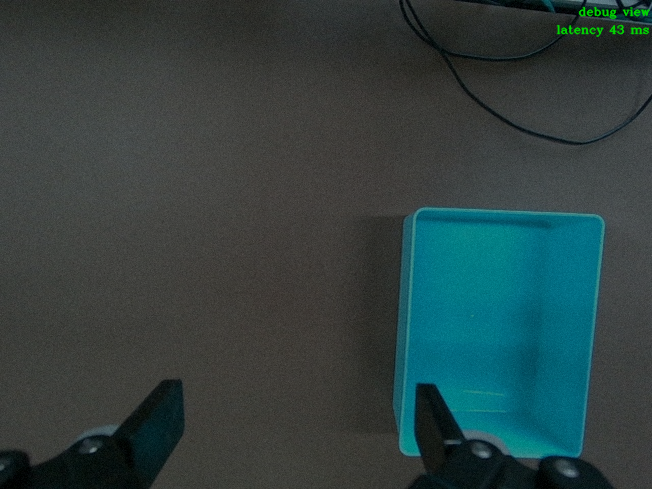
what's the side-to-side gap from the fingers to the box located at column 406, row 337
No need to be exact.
Best guess: 11 centimetres to the right.

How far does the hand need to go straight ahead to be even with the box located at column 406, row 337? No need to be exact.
Around 33 centimetres to go.

